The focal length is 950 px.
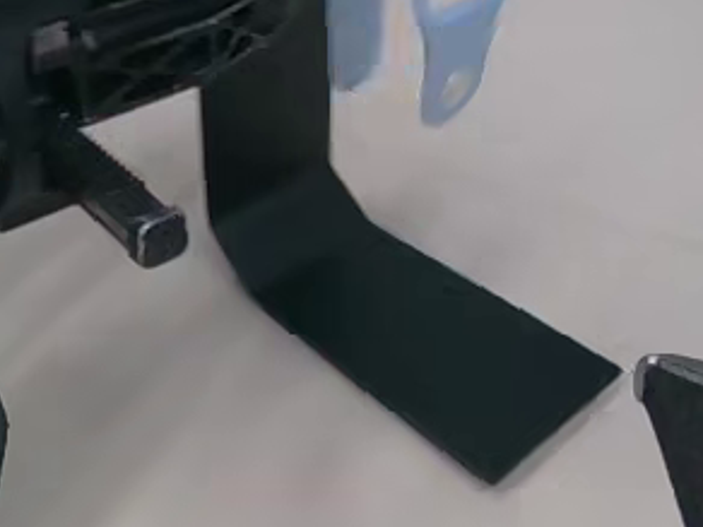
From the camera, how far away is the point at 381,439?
255 mm

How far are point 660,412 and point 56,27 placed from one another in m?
0.15

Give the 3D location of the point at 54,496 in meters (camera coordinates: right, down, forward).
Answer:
(-0.077, 0.061, 0.239)

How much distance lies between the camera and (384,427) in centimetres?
25.8

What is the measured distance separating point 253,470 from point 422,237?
10.3cm

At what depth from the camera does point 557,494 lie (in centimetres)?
24.3

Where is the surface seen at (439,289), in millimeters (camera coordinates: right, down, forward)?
(25, 8, 292)

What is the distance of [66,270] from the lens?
0.30m

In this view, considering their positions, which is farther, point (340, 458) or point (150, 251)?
point (340, 458)

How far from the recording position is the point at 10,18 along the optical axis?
19.2 centimetres

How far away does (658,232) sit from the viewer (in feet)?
1.04

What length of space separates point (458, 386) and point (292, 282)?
6.2cm

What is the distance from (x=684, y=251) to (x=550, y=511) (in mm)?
109

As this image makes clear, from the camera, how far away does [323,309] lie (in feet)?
0.94

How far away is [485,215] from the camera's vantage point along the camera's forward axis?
0.32 meters

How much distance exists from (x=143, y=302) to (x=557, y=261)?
129 millimetres

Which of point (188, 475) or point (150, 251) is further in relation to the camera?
point (188, 475)

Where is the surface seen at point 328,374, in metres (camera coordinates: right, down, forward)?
(-0.007, 0.032, 0.272)

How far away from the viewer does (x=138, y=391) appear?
0.27 m

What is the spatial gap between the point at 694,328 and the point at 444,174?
9.7 cm
